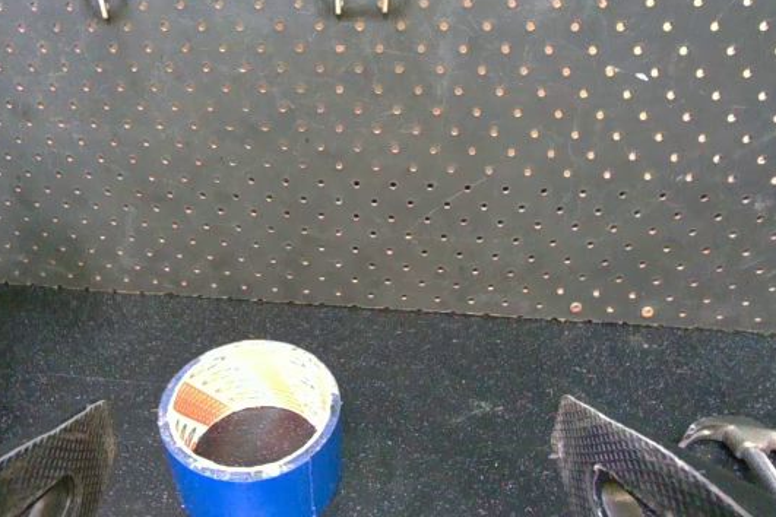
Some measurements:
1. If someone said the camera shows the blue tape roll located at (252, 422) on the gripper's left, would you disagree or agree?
Agree
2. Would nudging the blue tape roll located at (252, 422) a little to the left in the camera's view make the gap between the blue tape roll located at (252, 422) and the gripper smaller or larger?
Larger
